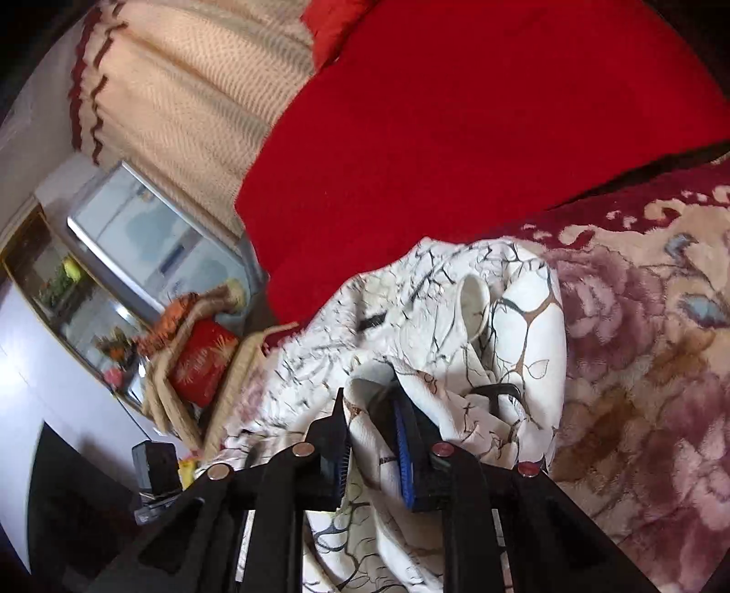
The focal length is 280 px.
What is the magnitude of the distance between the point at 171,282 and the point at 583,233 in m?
1.52

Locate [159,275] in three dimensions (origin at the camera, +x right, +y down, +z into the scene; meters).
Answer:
(-1.046, -0.220, 1.105)

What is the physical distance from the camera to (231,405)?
31.70 inches

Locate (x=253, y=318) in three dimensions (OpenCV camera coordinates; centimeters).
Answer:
(-44.4, -0.2, 101.4)

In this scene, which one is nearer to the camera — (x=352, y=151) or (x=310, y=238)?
(x=352, y=151)

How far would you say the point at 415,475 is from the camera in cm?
6.8

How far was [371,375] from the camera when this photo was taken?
0.11 m

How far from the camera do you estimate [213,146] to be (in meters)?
0.91

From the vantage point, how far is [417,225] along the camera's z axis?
439mm

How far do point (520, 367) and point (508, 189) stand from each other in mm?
313

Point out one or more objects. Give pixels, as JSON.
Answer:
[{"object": "floral blanket", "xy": [639, 342]}]

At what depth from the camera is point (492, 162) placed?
0.32 meters

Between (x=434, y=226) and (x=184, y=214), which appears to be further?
(x=184, y=214)

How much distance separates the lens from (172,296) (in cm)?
113.9

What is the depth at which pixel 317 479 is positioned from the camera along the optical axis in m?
0.07

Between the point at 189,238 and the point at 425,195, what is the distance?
4.368 feet

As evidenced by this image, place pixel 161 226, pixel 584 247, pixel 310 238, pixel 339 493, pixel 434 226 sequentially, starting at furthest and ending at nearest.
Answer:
pixel 161 226 > pixel 310 238 > pixel 434 226 > pixel 584 247 > pixel 339 493

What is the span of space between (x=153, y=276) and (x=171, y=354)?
644 mm
